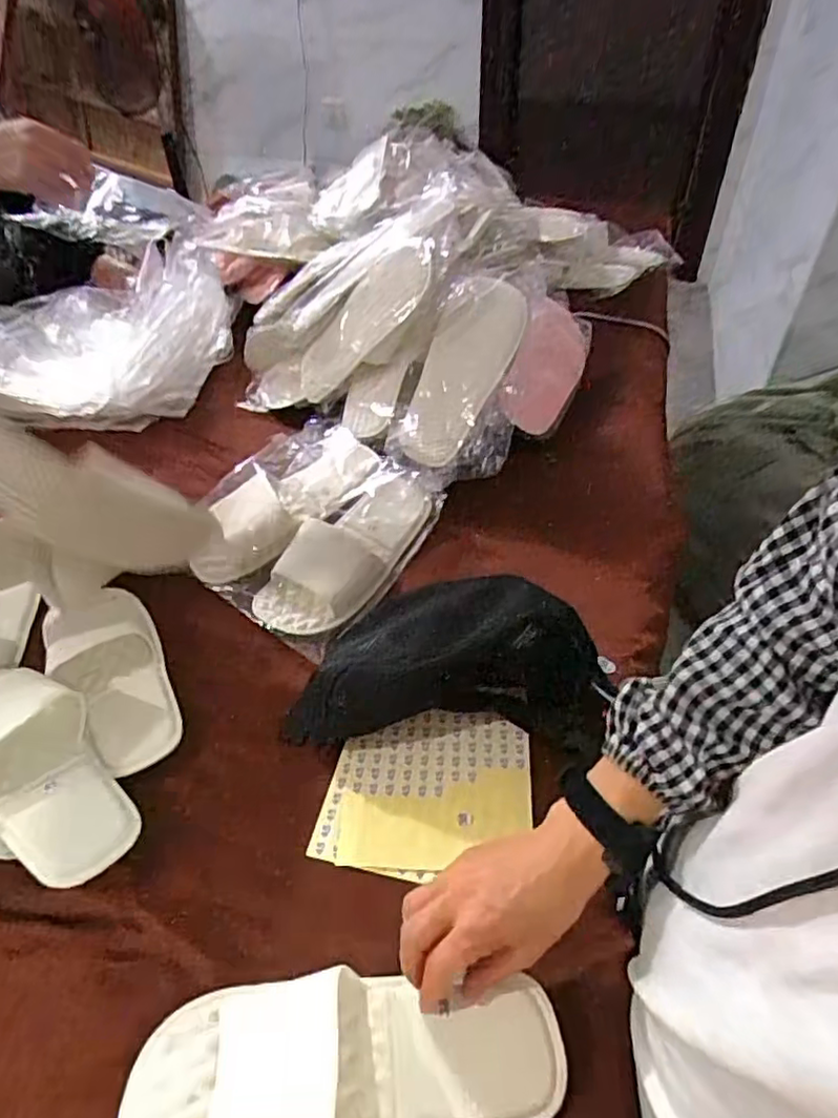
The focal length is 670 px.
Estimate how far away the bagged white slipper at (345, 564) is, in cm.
72.5
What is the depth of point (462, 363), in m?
0.783
